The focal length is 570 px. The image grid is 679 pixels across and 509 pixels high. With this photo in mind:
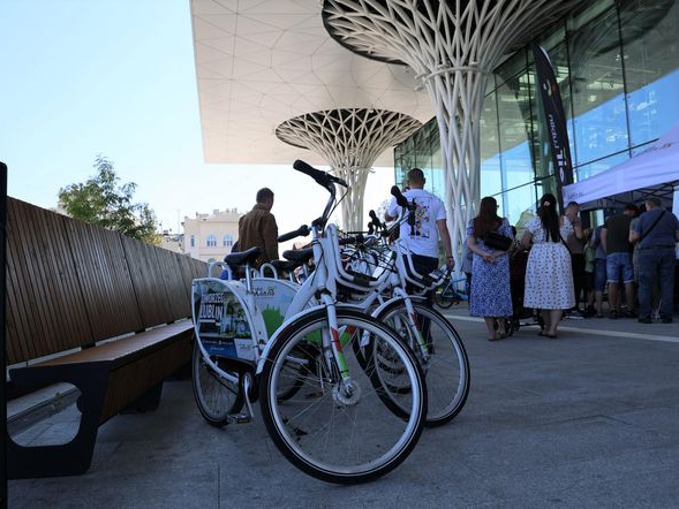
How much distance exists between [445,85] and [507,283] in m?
10.8

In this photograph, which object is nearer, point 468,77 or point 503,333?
point 503,333

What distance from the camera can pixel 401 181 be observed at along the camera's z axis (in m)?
32.2

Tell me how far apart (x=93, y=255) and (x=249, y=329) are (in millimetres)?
1459

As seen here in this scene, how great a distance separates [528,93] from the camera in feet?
59.2

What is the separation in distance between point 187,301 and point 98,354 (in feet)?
13.2

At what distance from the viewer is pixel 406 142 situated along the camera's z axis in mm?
31811

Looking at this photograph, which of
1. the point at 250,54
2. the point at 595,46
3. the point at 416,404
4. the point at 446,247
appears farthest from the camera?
the point at 250,54

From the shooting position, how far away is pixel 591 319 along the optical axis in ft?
29.7

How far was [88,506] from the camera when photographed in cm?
227

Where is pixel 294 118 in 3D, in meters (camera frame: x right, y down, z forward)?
(-2.18, -6.64, 27.68)

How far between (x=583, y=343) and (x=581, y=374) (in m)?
1.93

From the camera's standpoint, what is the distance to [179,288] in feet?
21.1

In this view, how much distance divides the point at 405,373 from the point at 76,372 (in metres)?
1.42

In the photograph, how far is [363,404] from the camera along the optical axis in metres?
3.67

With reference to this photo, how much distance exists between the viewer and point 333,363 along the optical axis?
251 cm

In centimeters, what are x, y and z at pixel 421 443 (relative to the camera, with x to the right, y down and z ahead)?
(41, 95, 282)

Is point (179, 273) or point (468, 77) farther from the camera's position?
point (468, 77)

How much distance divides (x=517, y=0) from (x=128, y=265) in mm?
14114

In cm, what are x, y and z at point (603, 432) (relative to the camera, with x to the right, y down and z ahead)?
(133, 90, 283)

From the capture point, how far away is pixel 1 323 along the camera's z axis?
57.0 inches

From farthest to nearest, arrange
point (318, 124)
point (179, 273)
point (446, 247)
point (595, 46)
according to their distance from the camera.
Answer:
1. point (318, 124)
2. point (595, 46)
3. point (179, 273)
4. point (446, 247)

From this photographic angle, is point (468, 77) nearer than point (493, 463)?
No
